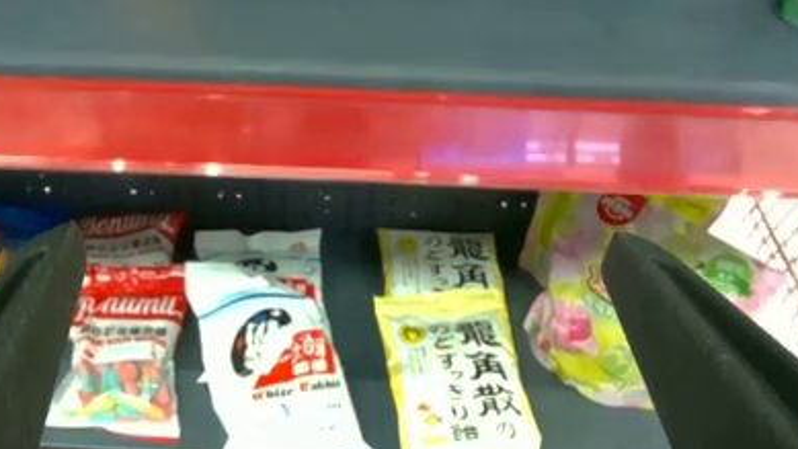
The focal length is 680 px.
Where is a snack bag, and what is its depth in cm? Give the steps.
Location: (273, 378)
Edges: (203, 373), (331, 346)
Span in the image = √((331 − 203)² + (373 − 346)²) = 131 px
Real span ≈ 11.1 cm
Distance = focal length × real span / span in the image = 680 × 11.1 / 131 = 57.6 cm
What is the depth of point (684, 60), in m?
0.292
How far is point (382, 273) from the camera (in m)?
0.670
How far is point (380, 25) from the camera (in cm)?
30.5
